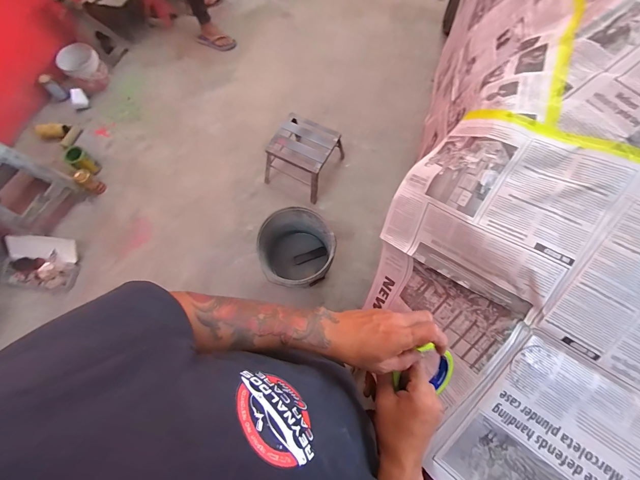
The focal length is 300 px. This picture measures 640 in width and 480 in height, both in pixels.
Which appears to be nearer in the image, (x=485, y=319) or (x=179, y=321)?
(x=179, y=321)

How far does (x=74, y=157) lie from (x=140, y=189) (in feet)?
1.05

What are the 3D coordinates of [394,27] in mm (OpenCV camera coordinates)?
(499, -1433, 2031)

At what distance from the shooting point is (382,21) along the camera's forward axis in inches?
80.60

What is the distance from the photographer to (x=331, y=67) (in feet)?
6.11

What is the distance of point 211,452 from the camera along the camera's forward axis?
184 millimetres

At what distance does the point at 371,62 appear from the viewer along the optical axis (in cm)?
191.5

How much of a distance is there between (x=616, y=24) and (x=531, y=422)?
0.61 meters

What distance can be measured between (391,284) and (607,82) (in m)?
0.48

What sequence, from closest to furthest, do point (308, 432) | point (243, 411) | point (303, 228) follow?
point (243, 411) < point (308, 432) < point (303, 228)

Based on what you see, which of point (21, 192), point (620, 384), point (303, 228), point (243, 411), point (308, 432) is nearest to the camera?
point (243, 411)

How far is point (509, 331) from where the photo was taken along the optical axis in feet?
1.54

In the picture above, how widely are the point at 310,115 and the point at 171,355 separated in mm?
1727

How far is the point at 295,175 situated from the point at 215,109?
0.63 meters

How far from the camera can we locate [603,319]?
43.6 cm

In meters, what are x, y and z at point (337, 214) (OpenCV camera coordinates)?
(0.089, -0.128, 1.526)

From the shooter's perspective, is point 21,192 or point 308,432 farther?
point 21,192

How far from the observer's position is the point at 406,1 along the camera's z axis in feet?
6.84

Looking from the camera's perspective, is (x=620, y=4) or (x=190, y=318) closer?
(x=190, y=318)

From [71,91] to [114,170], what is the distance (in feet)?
1.65

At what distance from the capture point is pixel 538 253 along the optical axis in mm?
455

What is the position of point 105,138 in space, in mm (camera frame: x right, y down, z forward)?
(-1159, -552, 1628)

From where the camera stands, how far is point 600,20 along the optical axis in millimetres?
461
